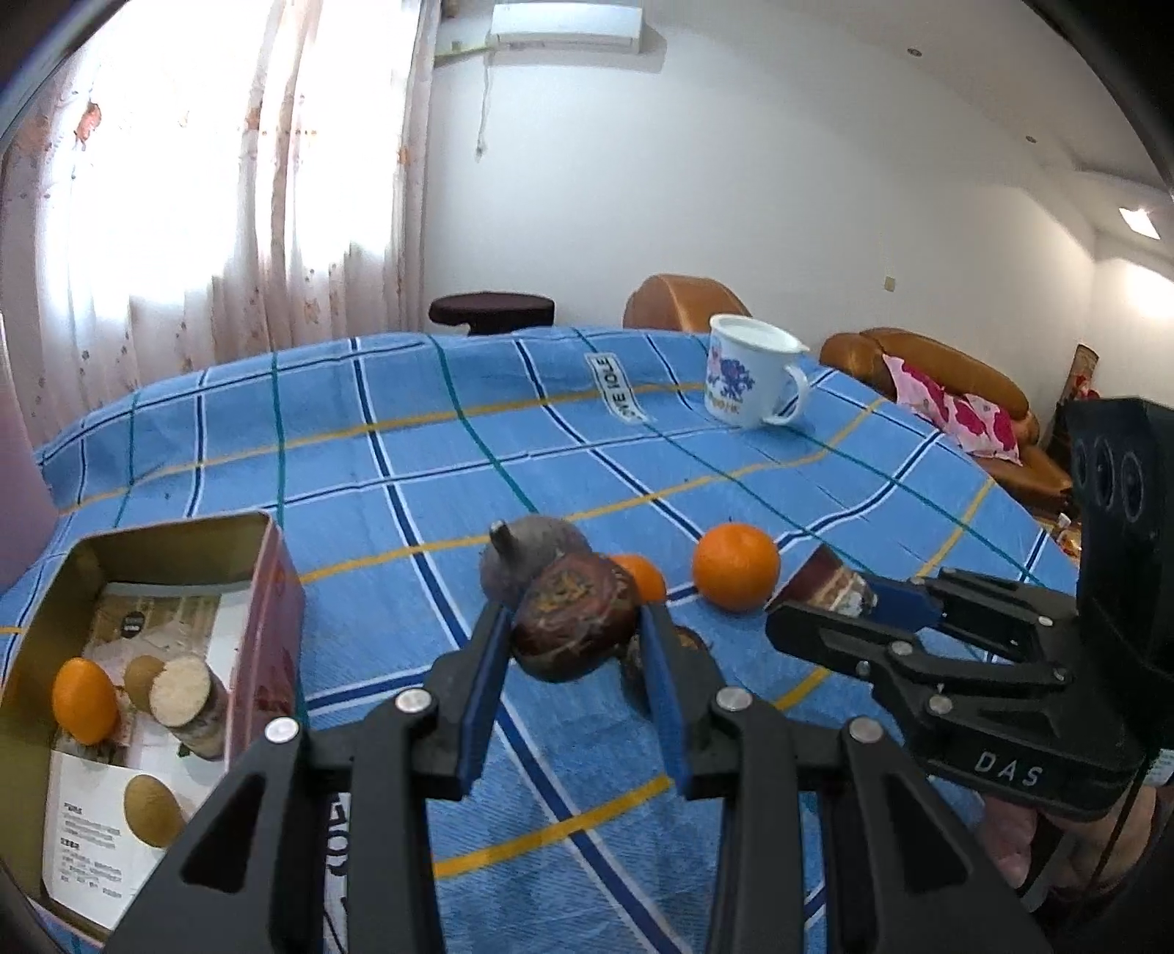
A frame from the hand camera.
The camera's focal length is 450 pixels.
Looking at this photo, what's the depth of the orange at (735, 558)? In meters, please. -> 0.206
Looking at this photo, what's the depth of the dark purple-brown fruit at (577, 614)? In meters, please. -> 0.111
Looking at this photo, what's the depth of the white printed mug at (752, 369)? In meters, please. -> 0.388
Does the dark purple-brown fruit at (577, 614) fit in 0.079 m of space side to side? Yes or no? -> Yes
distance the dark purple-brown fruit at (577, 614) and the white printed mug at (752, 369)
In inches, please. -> 14.1
